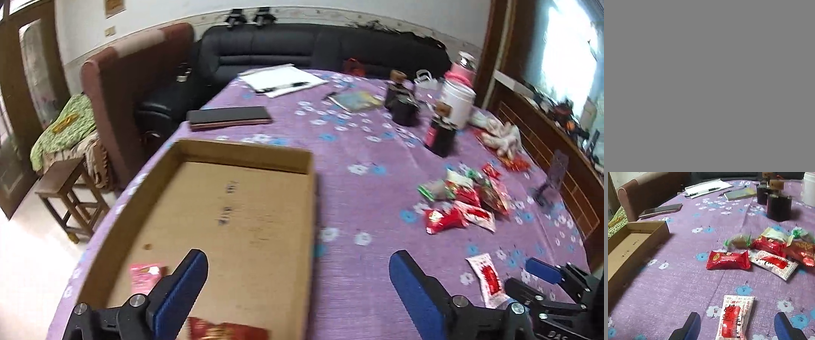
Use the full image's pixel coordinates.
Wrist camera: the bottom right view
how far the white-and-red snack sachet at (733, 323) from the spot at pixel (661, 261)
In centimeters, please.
Roughly 19.8 centimeters.
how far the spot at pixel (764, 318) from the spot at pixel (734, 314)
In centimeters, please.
Roughly 3.7 centimeters.
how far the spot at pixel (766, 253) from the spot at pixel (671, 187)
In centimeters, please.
Roughly 168.7 centimeters.
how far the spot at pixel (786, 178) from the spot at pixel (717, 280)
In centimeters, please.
Roughly 139.6 centimeters.
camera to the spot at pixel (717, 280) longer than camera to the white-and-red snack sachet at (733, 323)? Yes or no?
Yes.
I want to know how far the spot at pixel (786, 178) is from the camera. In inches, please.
Roughly 45.0 inches.
